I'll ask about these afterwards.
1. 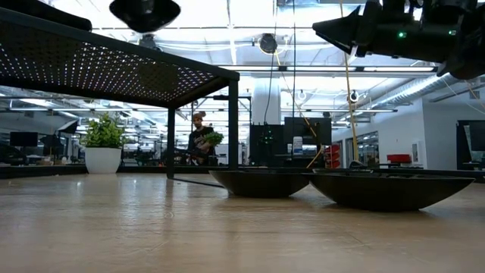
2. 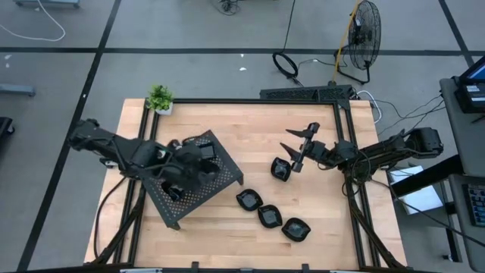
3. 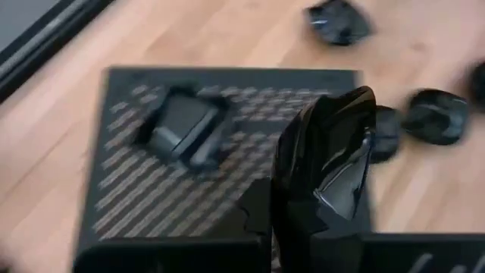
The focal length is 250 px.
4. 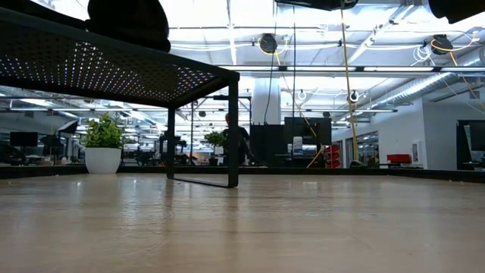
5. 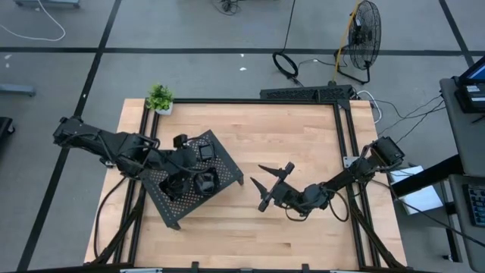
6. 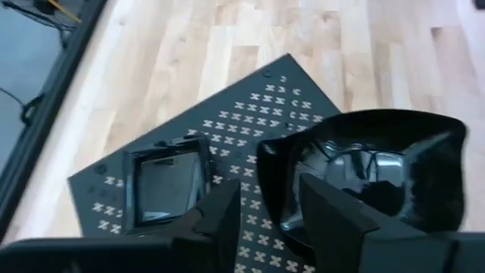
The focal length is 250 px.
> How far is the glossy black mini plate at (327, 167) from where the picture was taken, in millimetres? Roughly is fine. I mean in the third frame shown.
92 mm
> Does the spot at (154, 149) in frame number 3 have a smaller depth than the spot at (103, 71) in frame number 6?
yes
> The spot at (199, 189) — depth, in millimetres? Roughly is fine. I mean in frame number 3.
195 mm
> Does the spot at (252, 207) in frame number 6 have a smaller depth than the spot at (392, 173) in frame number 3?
yes
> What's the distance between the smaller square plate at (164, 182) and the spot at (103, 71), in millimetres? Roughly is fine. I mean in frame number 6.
383 mm
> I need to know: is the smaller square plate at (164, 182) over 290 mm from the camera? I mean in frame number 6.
no
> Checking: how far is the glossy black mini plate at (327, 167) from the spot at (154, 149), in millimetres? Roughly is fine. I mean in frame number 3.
136 mm
